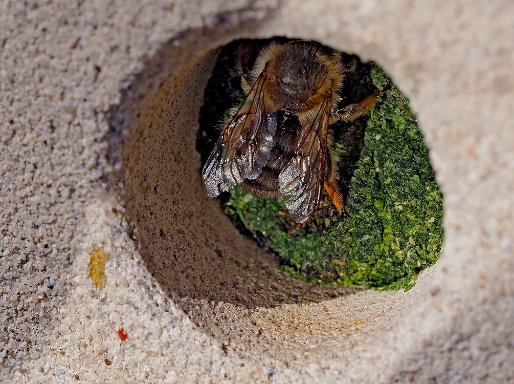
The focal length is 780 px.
sensor-to-pixel (483,118) distance (cm): 4.2
pixel (511,257) depth from viewpoint (cm): 4.2
the bee at pixel (285,128) depth estimate (cm): 6.1
